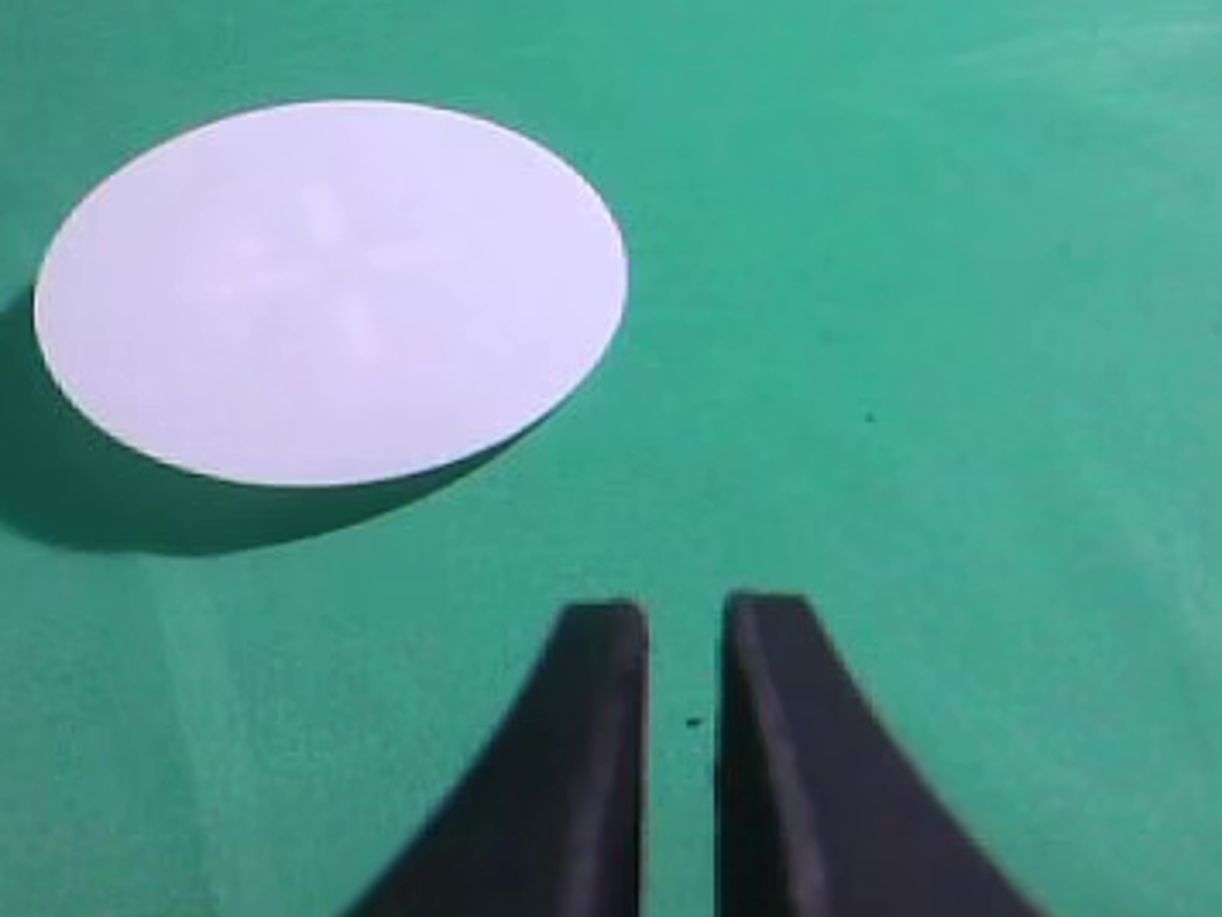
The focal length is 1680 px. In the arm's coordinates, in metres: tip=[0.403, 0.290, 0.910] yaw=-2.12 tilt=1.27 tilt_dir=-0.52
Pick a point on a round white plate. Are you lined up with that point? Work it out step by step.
Round white plate: at (334, 290)
Spot straight below the gripper: below the picture
Offset right in the picture ≈ -0.082 m
Offset up in the picture ≈ 0.197 m
Picture right, in the arm's axes = (cos(yaw), sin(yaw)) = (cos(-2.12), sin(-2.12)) = (-0.522, -0.853)
Picture up, in the arm's axes = (-sin(yaw), cos(yaw)) = (0.853, -0.522)
Move = offset right × picture right + offset up × picture up = -0.082 × (-0.522, -0.853) + 0.197 × (0.853, -0.522) = (0.211, -0.033) m
Target = tip + move = (0.403, 0.290) + (0.211, -0.033) = (0.614, 0.257) m
Distance to move = √(0.211² + (-0.033)²) = 0.214 m
Lined up (within 0.02 m)? 0.214 ≥ 0.02, so no
